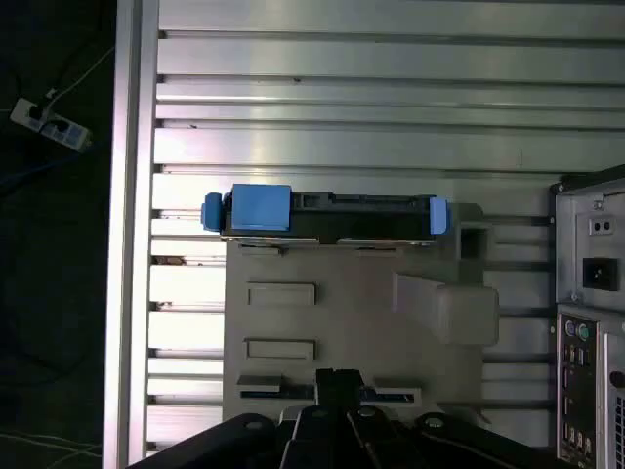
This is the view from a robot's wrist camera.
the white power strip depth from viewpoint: 1137 mm.
